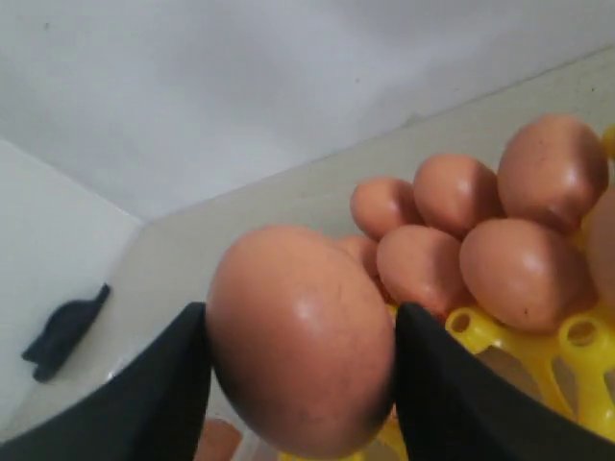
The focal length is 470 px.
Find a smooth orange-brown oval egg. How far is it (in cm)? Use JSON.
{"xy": [524, 273], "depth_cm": 17.1}
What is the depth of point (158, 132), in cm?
66.8
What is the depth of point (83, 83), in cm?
63.5
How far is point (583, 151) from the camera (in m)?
0.193
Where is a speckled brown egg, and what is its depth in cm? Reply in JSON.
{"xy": [455, 186], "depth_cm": 23.2}
